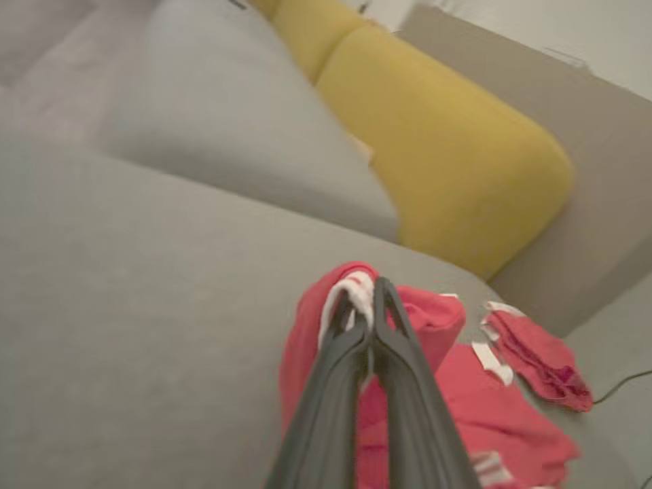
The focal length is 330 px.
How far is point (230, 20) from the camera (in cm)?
116.4
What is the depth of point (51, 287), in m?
0.175
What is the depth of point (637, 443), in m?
0.803
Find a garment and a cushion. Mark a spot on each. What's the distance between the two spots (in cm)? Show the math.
Garment: pixel (538, 355), depth ≈ 43.2 cm
Cushion: pixel (472, 167), depth ≈ 73.9 cm
Offset in the image plane ≈ 33.2 cm
Depth offset = 73.9 − 43.2 = 30.7 cm
Straight-line distance = √(offset in the image plane² + depth offset²) = √(33.2² + 30.7²) = 45.2 cm
